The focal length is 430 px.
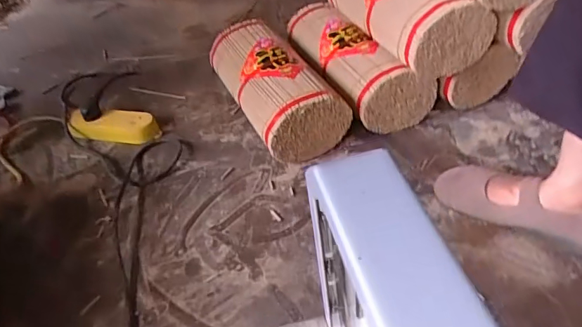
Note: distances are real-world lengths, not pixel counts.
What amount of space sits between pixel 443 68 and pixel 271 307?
45.7cm

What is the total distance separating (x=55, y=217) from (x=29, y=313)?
190mm

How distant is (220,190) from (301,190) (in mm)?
131

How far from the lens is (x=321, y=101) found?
67.3cm

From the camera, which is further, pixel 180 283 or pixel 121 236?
pixel 121 236

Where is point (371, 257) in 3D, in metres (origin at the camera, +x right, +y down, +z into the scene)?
(0.028, 0.033, 0.152)

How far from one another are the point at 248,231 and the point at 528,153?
0.470 metres

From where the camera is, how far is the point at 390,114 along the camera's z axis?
2.469 feet

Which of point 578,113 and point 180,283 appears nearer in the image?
point 578,113

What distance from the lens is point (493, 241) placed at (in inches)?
23.05

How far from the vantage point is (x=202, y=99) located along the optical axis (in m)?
0.891

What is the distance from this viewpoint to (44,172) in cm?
77.1

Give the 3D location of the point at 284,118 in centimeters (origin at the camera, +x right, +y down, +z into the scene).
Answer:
(-1.0, -6.9, 66.1)

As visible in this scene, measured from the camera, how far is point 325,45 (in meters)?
0.831

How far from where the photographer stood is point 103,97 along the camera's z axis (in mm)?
895

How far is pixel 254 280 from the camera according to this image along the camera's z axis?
0.570m

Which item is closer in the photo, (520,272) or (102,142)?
(520,272)

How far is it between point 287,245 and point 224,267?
0.091 m

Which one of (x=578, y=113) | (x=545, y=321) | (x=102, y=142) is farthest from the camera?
(x=102, y=142)

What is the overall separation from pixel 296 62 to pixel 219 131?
193 mm

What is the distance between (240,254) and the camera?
1.969ft

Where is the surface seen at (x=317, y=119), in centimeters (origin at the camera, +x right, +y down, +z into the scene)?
(4.2, -7.0, 69.0)

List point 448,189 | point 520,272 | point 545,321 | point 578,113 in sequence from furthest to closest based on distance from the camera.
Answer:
point 448,189 > point 520,272 > point 545,321 > point 578,113
